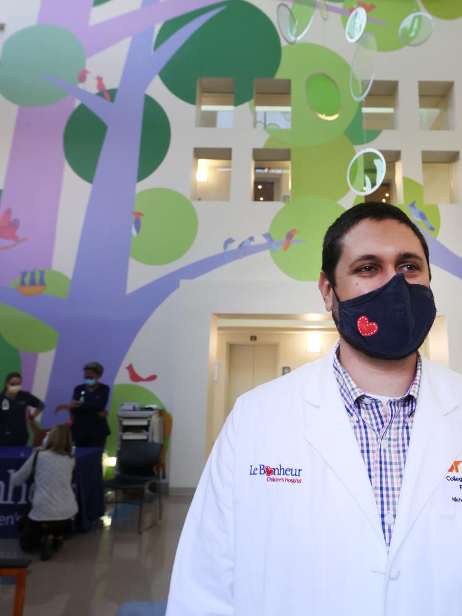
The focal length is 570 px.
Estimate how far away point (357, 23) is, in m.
6.180
